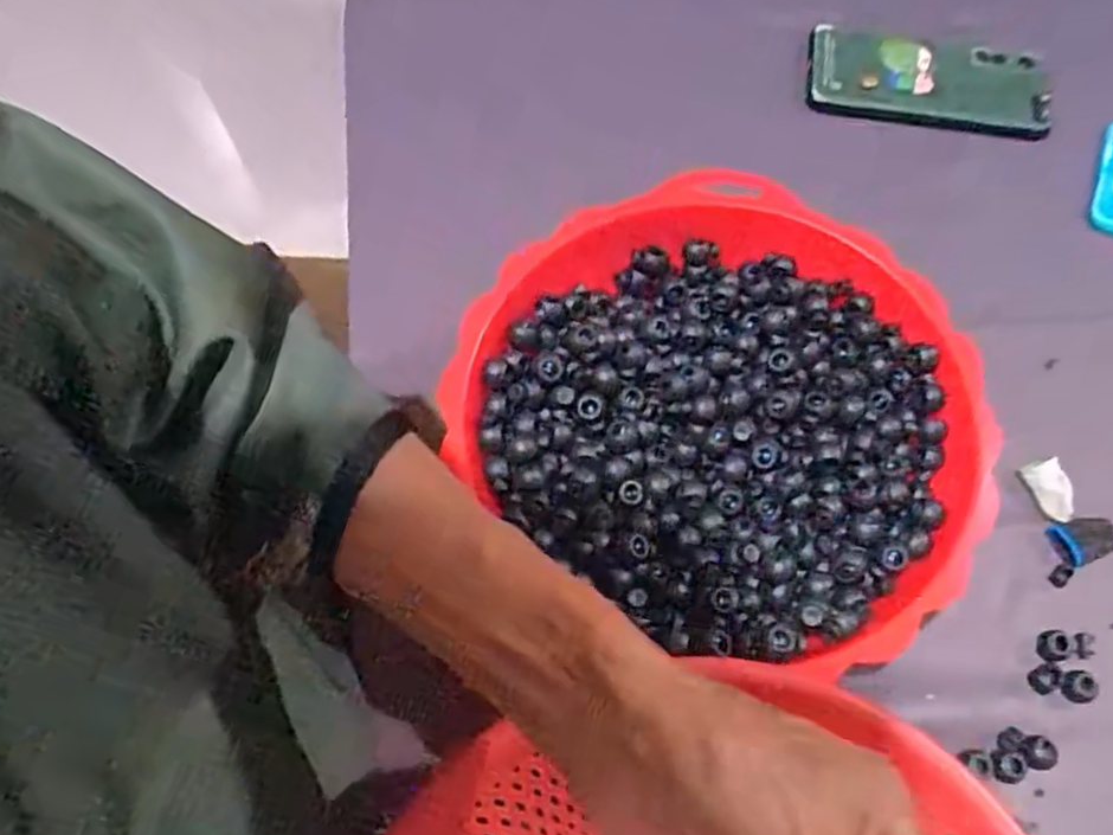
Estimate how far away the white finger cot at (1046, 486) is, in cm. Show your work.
Edge pixels: (1033, 462), (1069, 521)
Real size ≈ 3.7 cm
Size in pixels = √((1069 − 1033)² + (521 − 462)²) = 69 px
Focal length ≈ 780 px
Depth = focal length × real size / size in pixels = 780 × 3.7 / 69 = 41.8 cm
